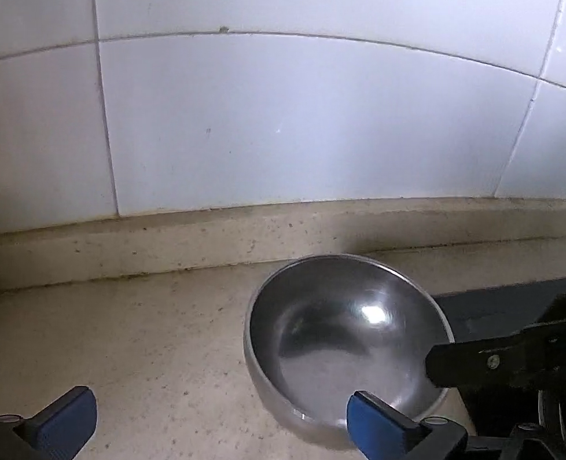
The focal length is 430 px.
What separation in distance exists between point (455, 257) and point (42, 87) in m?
0.34

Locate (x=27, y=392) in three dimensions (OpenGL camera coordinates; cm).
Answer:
(-15.0, -9.2, -21.1)

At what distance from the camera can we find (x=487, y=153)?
1.105 feet

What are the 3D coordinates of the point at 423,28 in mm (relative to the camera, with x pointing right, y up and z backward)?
(95, 135, -255)

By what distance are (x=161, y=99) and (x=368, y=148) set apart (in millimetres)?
147

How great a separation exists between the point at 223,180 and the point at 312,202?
0.07 meters

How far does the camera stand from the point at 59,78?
21.2cm

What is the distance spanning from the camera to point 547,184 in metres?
0.38

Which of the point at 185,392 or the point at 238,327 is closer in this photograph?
the point at 185,392

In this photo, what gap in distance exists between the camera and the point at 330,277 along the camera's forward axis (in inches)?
9.22

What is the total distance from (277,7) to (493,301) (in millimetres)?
265

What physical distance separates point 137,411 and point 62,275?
0.389 feet

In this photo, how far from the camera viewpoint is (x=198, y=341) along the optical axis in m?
0.26

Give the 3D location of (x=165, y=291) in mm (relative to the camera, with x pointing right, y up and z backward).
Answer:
(-80, -42, -289)

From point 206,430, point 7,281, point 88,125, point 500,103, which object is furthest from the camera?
point 500,103

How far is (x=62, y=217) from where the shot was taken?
0.27 meters

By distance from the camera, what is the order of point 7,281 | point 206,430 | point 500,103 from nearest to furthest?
point 206,430 < point 7,281 < point 500,103

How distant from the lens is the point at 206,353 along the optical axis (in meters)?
0.25

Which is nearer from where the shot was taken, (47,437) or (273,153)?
(47,437)

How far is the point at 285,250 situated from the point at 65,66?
199mm

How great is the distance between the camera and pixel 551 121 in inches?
13.07

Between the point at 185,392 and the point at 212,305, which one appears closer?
the point at 185,392

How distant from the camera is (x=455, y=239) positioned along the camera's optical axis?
37.0 centimetres
